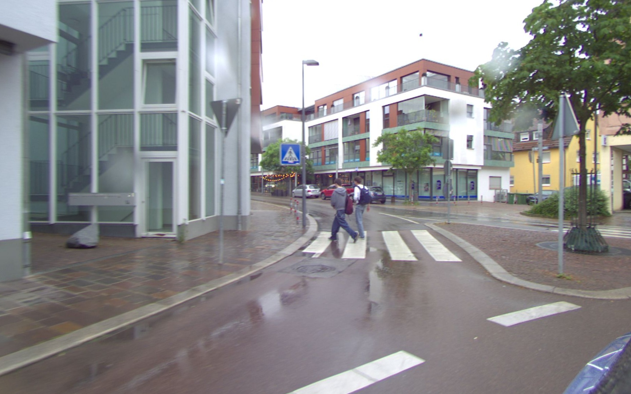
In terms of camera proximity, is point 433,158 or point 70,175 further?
point 433,158

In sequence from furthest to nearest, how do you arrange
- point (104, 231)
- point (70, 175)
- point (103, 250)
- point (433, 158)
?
point (433, 158), point (70, 175), point (104, 231), point (103, 250)

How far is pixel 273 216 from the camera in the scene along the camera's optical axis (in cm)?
1693

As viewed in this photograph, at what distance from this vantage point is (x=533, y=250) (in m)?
8.20

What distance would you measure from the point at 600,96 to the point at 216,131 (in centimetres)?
1101

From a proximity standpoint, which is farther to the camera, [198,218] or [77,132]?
[77,132]

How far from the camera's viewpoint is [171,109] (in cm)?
955

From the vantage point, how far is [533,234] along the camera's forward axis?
34.4 feet

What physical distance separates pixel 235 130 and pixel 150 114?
8.77ft

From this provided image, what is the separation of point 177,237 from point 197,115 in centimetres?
344

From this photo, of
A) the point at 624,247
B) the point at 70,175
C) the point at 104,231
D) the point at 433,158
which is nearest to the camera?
the point at 624,247

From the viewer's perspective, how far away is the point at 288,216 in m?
17.0

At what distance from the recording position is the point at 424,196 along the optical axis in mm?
33855

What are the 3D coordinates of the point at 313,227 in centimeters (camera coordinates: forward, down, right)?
(1315, 107, -8)

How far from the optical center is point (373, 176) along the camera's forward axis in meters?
40.1

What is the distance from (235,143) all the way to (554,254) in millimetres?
9350

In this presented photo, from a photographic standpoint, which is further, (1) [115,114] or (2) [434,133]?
(2) [434,133]

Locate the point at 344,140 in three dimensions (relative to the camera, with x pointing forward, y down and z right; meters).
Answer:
(41.77, -6.30, 3.35)

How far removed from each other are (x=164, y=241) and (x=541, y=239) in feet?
31.8

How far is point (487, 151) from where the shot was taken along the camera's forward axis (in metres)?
36.8

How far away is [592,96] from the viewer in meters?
9.10

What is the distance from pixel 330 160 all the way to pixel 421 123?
14.8m

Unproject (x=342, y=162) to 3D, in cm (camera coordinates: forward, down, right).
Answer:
(4212, -391, 308)
